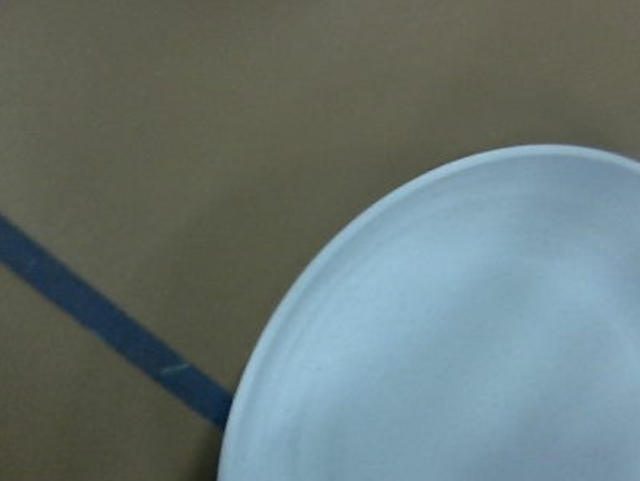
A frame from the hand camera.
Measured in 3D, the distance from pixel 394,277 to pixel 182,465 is 0.087 metres.
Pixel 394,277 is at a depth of 0.236 metres.
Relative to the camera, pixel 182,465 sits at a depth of 0.224 metres.
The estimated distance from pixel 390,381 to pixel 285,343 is 0.043 metres.
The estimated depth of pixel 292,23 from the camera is 0.229 metres.
